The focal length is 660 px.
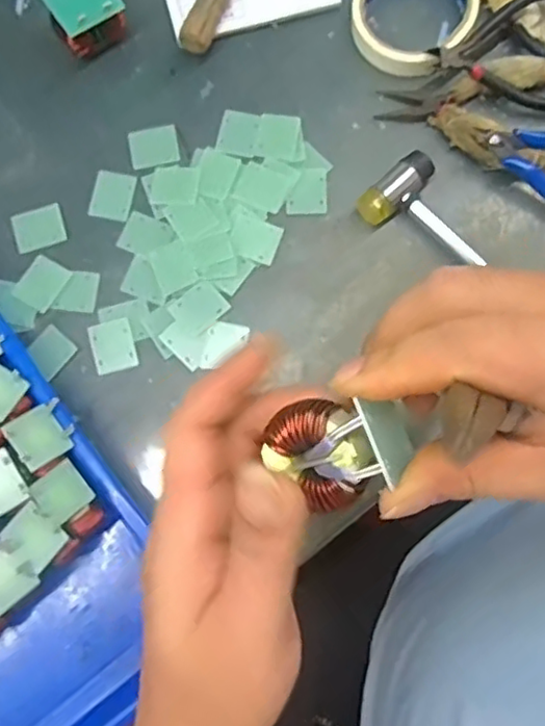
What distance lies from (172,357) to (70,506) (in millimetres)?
118

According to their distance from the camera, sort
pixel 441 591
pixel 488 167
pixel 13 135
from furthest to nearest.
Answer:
pixel 13 135
pixel 488 167
pixel 441 591

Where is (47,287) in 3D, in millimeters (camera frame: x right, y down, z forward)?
(-161, -55, 488)

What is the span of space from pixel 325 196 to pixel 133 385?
19.4 centimetres

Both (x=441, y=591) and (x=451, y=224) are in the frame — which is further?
(x=451, y=224)

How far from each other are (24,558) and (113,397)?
0.115 metres

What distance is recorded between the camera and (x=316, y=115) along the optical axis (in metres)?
0.493

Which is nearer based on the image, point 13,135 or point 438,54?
point 438,54

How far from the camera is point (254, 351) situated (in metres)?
0.254

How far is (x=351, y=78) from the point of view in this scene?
0.497 m

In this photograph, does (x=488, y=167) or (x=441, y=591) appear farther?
(x=488, y=167)

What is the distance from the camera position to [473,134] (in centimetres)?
45.2

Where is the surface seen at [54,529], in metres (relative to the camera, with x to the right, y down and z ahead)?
(-0.132, 0.101, 0.420)

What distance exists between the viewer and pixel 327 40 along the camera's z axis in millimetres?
502

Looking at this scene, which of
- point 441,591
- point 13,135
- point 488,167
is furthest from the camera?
point 13,135

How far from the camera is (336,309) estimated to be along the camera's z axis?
18.55 inches

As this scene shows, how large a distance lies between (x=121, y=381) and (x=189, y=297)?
0.075 meters

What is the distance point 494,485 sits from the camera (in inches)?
8.84

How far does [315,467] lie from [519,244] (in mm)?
301

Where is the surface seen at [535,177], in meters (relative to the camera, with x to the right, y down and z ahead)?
(0.186, -0.131, 0.450)

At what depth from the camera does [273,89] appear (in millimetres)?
499

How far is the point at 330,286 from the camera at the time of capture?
47.4cm

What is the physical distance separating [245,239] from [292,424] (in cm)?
26.0
